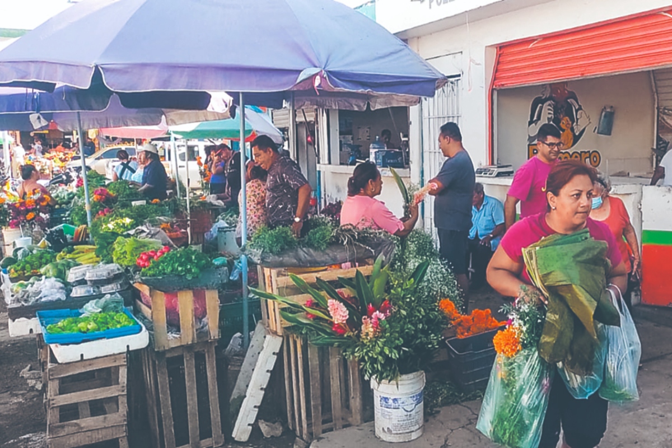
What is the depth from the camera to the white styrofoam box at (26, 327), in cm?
394.9
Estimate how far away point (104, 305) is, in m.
4.027
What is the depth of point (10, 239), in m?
7.105
